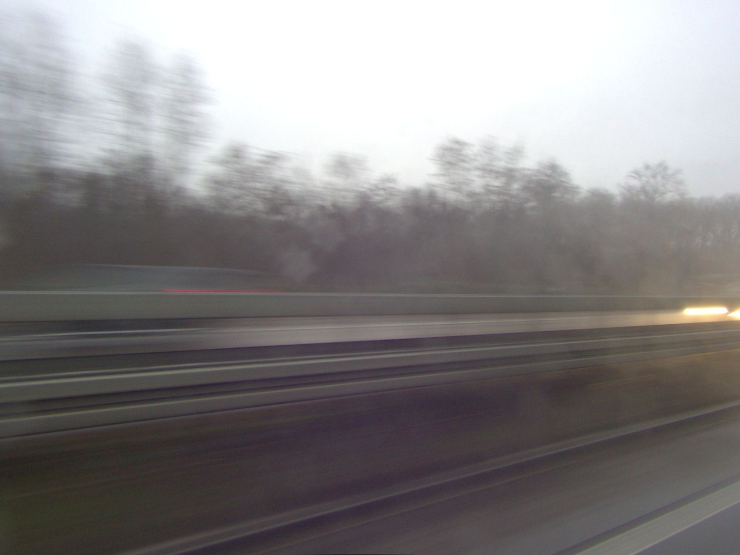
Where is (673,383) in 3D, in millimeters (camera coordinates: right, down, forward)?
(3760, 1265, 5709)

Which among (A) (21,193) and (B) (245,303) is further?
(A) (21,193)

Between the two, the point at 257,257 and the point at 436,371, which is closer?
the point at 436,371

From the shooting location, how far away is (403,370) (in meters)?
4.12

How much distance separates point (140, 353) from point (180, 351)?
1.12 feet

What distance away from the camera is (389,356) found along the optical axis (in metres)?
4.08

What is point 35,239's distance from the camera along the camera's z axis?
9.50 feet

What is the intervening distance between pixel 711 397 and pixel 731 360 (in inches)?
105

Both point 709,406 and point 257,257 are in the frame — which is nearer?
point 709,406

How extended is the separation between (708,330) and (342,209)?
119 feet

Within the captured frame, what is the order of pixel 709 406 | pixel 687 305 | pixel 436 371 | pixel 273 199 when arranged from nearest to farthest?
pixel 436 371 → pixel 709 406 → pixel 687 305 → pixel 273 199

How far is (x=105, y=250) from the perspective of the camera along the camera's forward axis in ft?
9.86

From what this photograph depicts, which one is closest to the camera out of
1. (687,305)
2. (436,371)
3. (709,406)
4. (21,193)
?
(436,371)

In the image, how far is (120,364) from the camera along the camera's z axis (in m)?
3.37

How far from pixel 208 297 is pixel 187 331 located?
0.91 feet

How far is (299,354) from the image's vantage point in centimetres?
403

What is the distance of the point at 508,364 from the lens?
4.77 metres

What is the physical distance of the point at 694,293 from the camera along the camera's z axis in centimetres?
717

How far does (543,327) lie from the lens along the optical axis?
5314 mm

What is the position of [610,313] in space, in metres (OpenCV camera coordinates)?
(3.44, 0.50, 6.58)

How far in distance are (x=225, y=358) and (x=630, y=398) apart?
14.6 ft

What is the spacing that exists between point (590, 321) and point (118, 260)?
5.41m

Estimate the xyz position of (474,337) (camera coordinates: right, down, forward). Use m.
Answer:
(1.29, 0.71, 5.63)
